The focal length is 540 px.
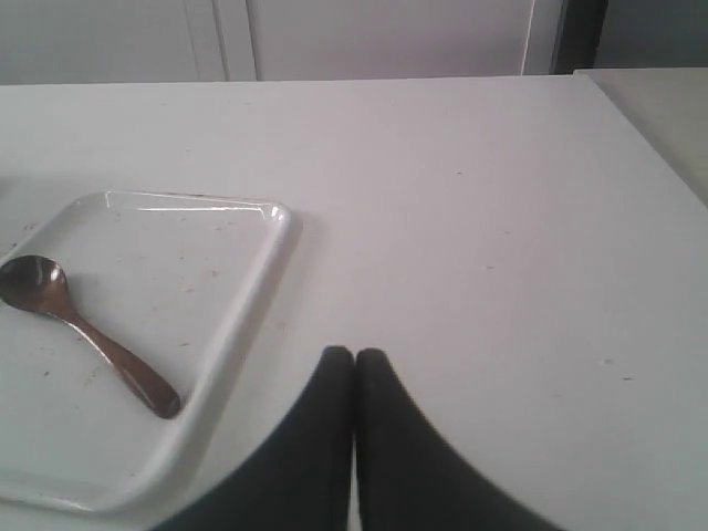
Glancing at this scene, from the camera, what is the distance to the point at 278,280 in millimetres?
382

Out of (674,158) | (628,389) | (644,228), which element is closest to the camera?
(628,389)

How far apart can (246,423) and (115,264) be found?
0.601 feet

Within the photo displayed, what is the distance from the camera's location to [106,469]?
26.9 cm

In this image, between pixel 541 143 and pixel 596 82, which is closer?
pixel 541 143

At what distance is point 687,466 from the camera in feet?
0.84

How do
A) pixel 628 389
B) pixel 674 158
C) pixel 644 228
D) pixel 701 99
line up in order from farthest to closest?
pixel 701 99, pixel 674 158, pixel 644 228, pixel 628 389

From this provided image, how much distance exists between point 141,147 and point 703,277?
0.52 m

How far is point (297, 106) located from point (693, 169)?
16.11 inches

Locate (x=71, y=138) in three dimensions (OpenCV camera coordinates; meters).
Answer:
(-0.306, -0.111, 0.600)

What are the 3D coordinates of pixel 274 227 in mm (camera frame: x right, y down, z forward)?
(-62, -11, 435)

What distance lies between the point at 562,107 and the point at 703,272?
287 mm

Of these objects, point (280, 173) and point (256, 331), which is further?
point (280, 173)

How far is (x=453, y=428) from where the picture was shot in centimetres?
27.9

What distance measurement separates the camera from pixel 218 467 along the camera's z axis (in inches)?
10.58

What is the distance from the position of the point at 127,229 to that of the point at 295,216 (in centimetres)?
13.6

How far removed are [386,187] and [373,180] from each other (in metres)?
0.02

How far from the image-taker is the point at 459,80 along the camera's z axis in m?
0.69

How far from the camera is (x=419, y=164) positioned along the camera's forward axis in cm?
51.2

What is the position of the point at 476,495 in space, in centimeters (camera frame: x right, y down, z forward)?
(1.5, 3.1, 6.7)

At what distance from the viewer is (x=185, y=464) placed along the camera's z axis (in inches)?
10.69

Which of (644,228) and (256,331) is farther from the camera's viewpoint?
(644,228)

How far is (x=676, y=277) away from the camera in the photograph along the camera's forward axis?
36.4cm
